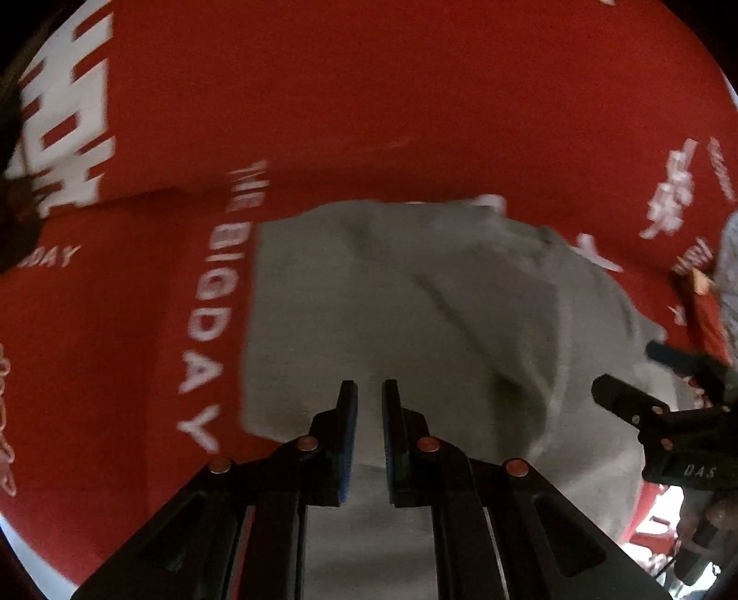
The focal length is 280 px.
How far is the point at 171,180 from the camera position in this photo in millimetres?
201

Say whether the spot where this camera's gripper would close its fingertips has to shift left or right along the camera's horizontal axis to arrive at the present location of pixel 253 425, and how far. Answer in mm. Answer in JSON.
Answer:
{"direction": "left", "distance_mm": 81}

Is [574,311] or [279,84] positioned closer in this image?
[279,84]

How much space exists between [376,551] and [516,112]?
1.194ft

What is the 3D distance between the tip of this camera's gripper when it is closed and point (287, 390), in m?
0.082

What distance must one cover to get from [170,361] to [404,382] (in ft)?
0.615

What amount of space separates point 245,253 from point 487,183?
25.2 cm

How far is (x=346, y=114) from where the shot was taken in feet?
0.607

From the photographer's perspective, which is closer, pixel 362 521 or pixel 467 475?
pixel 467 475

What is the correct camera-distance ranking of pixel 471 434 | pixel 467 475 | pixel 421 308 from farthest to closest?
pixel 421 308 > pixel 471 434 > pixel 467 475

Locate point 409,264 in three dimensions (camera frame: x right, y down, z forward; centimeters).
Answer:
(3.2, -4.1, 23.4)

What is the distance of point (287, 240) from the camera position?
23.9cm

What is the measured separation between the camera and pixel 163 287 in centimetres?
21.2

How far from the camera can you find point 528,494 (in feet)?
0.176

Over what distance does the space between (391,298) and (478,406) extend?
0.106 metres

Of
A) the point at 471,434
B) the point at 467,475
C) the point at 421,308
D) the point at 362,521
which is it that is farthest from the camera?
the point at 421,308

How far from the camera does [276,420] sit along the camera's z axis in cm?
17.8

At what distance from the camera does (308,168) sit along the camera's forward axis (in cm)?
23.1

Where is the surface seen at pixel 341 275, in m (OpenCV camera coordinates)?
(-0.023, -0.030, 0.220)

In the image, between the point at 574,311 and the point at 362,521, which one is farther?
the point at 574,311

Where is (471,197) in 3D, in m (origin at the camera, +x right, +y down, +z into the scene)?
(0.111, -0.128, 0.285)

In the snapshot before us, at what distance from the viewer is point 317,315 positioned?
8.24 inches

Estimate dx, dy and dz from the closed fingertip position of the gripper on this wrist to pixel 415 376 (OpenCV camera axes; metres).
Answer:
(0.032, 0.010, 0.070)

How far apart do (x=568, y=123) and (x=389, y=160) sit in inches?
7.45

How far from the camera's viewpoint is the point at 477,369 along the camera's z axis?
0.685 feet

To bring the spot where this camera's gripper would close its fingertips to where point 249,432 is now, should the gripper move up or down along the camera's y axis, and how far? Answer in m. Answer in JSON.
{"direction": "down", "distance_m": 0.047}

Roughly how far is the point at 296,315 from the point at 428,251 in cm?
12.6
